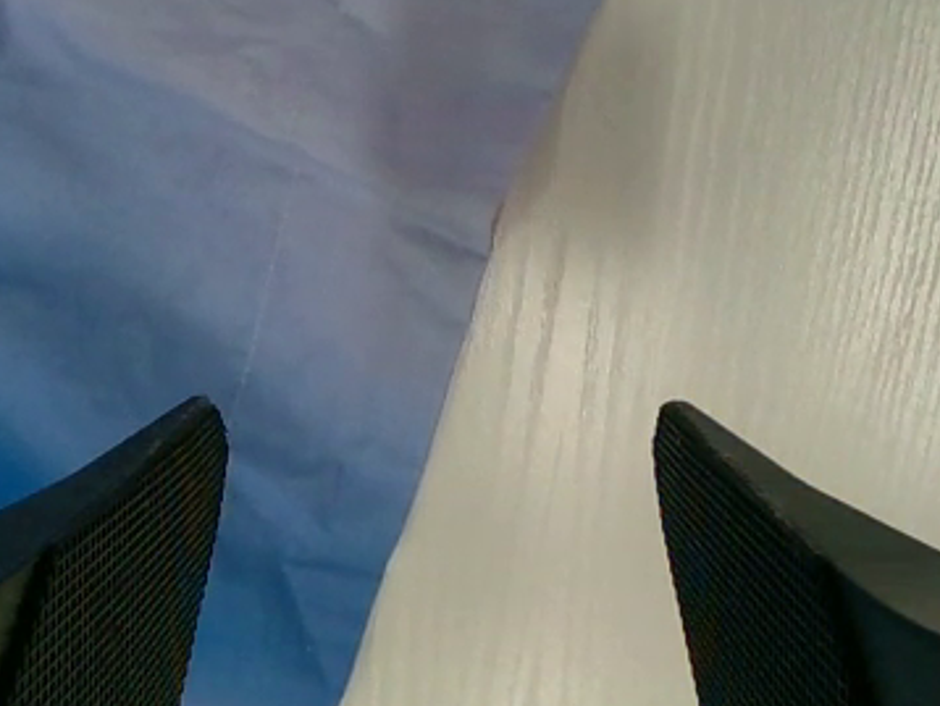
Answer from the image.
gap fingertips the blue cloth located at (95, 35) (inches):
4.9
